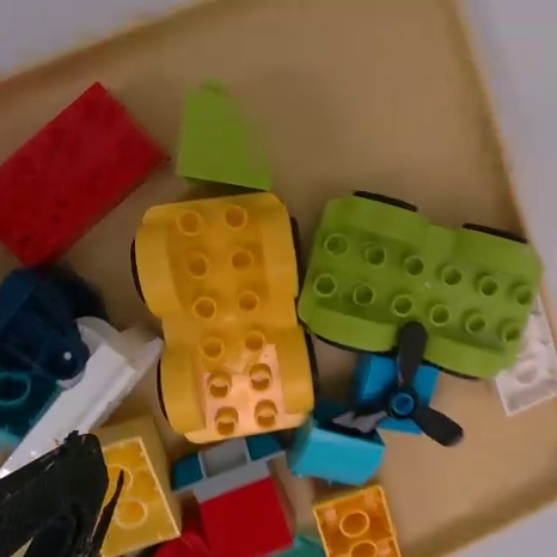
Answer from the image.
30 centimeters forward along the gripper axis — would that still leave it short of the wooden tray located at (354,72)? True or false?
false
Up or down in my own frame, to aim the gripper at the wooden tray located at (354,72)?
up
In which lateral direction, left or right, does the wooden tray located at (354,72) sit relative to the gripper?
right
